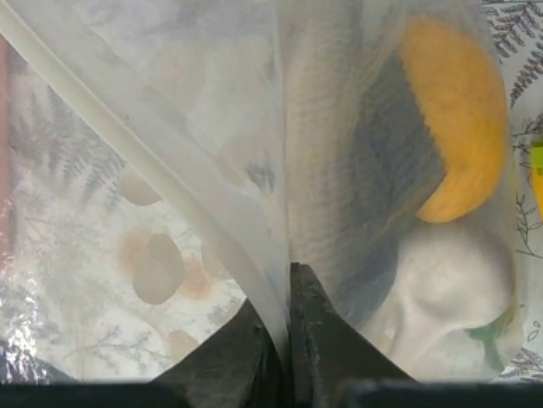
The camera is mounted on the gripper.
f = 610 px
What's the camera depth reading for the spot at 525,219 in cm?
31.0 centimeters.
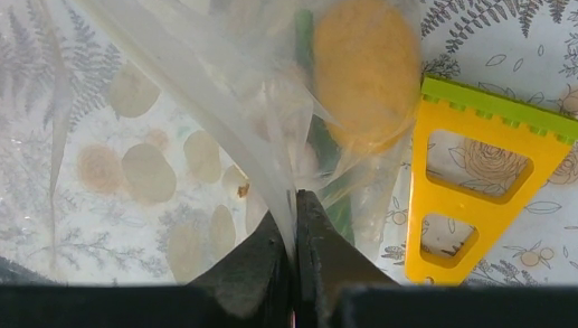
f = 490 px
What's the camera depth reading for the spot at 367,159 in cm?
30.4 centimeters.
